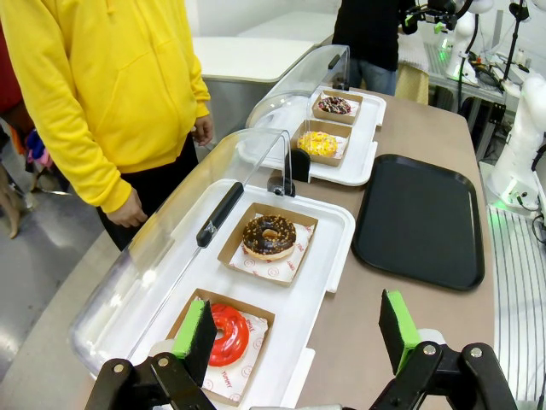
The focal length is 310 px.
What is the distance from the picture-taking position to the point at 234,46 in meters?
1.436

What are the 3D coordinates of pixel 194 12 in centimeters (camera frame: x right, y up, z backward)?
(-47.6, 119.1, -156.5)

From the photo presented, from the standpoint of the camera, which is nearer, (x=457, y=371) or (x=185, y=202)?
(x=457, y=371)

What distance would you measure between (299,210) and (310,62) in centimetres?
44.2

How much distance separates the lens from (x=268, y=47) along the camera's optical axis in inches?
54.84

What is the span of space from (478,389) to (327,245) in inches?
18.55

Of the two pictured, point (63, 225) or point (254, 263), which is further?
point (63, 225)

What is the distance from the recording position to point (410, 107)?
926mm

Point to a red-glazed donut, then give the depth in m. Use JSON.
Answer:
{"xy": [228, 334], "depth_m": 0.395}

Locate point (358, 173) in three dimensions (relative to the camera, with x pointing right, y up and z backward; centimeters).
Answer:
(19.1, 8.0, -66.8)

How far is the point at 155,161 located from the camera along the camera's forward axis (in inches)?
29.16

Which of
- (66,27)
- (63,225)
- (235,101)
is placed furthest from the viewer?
(63,225)

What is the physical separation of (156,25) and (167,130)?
25.1cm

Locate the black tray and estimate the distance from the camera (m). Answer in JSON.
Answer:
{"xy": [422, 217], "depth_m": 0.585}

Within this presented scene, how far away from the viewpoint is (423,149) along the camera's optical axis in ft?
2.470

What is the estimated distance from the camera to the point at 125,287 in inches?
17.89

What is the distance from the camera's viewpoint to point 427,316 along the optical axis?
0.435m

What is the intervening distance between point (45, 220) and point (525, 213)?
2696mm

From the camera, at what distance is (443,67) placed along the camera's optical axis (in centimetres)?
128.2
